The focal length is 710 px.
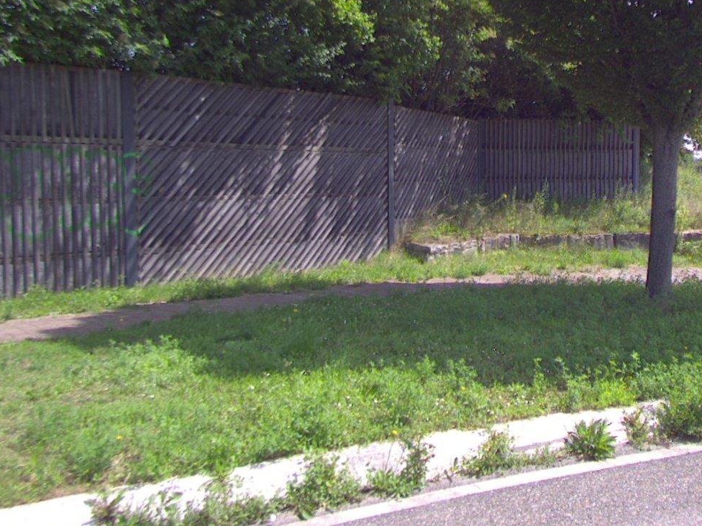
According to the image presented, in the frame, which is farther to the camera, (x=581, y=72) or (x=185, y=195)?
(x=185, y=195)

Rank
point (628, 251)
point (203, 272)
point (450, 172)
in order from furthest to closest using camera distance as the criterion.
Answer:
1. point (450, 172)
2. point (628, 251)
3. point (203, 272)

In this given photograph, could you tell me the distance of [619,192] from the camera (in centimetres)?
1573

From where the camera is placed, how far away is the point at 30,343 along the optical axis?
6.75 meters

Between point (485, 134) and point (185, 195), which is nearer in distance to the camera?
point (185, 195)

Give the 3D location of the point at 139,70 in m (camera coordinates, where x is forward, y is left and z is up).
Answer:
(10.30, 2.89, 2.58)

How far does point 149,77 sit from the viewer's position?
10.5 m

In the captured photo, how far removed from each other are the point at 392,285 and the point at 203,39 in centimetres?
450

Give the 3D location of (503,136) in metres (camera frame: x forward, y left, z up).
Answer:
(16.77, -3.67, 2.92)

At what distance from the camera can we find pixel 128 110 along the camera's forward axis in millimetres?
10354

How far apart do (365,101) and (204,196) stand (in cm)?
360

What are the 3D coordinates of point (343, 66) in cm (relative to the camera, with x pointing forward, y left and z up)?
(1211, 11, 322)

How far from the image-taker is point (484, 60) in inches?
555

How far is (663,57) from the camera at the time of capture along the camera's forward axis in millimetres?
7479

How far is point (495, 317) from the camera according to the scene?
7.15 meters

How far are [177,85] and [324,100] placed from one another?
8.72 ft

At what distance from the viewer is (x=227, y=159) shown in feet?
37.5

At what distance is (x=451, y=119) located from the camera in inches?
611

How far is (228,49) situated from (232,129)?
4.08 feet

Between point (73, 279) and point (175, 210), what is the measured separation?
1657 millimetres

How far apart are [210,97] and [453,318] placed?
598 cm

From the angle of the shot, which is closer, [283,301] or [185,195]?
[283,301]

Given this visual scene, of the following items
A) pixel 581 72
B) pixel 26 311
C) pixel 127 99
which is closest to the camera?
pixel 26 311
